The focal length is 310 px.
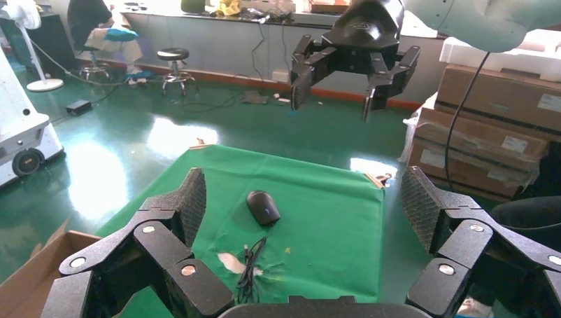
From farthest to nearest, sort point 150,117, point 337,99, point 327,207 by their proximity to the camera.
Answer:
1. point 337,99
2. point 150,117
3. point 327,207

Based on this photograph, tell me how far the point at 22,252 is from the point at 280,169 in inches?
55.61

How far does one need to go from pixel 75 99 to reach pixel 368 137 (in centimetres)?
270.1

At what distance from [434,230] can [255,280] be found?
0.483 m

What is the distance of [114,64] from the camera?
3.490m

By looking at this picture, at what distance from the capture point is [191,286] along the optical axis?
81 mm

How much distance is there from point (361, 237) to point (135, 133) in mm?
2216

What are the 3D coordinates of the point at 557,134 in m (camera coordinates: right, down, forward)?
(1.402, -0.122, 1.504)

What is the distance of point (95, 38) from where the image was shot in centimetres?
315.9

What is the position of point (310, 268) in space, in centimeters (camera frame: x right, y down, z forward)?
(5.7, 20.8, 57.6)

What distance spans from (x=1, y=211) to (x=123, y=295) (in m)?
2.123

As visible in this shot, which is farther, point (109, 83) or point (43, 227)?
point (109, 83)

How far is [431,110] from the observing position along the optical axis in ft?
5.734

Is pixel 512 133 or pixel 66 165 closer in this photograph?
pixel 512 133

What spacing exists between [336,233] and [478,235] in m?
0.571

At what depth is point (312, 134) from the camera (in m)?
2.452

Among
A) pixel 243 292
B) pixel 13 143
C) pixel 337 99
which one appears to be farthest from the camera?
pixel 337 99

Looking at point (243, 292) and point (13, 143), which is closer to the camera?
point (243, 292)

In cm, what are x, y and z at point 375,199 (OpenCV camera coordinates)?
(23.3, 9.9, 74.3)

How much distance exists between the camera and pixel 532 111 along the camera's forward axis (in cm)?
152.0

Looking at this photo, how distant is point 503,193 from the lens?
67.83 inches

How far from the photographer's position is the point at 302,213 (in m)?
0.697

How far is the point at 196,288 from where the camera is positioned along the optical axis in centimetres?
8.1
